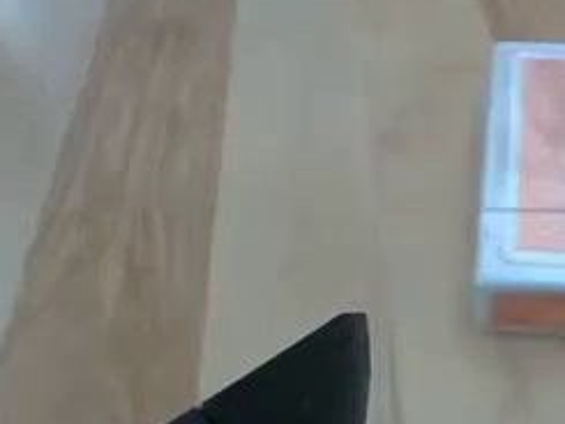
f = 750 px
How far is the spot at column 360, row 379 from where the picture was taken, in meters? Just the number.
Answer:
0.097
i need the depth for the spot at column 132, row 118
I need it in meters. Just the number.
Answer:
0.245
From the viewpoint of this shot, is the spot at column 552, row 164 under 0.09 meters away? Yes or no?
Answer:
No.
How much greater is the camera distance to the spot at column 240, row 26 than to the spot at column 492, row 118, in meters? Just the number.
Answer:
0.083
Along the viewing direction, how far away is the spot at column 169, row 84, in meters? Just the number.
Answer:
0.255
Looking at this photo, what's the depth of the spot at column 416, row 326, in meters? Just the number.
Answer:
0.172
